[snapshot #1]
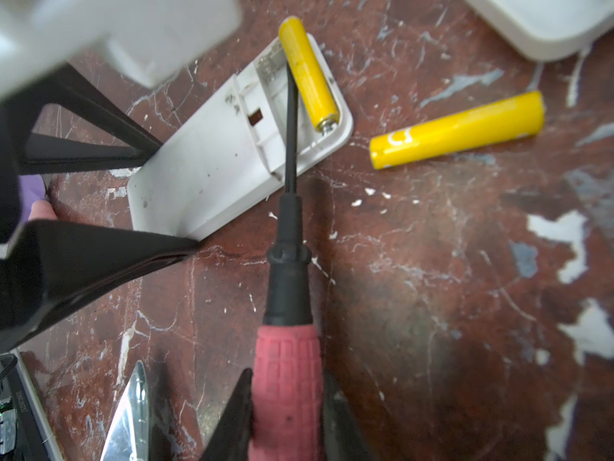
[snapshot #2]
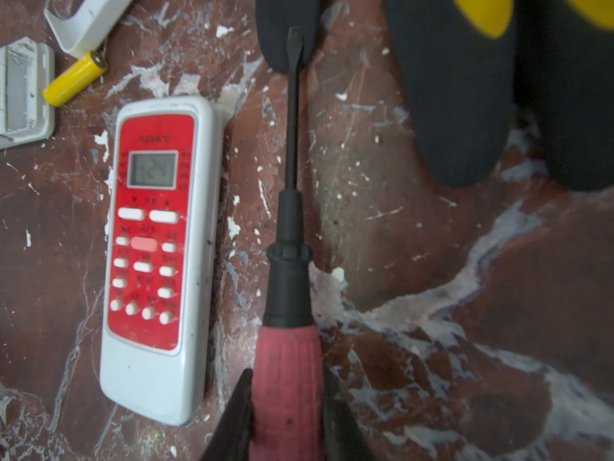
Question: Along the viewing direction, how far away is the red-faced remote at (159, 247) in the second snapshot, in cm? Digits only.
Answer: 10.6

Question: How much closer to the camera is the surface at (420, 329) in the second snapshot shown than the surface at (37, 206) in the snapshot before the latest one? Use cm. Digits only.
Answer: 16.3

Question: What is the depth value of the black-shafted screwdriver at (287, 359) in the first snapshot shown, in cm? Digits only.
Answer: 7.4

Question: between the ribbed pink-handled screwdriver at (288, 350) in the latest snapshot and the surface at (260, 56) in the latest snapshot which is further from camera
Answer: surface at (260, 56) in the latest snapshot

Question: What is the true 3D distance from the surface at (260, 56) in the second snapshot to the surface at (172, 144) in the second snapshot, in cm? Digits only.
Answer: 5.4

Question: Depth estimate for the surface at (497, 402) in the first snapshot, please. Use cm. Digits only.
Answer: 7.5

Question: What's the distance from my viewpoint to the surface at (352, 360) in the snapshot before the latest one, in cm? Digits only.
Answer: 9.5

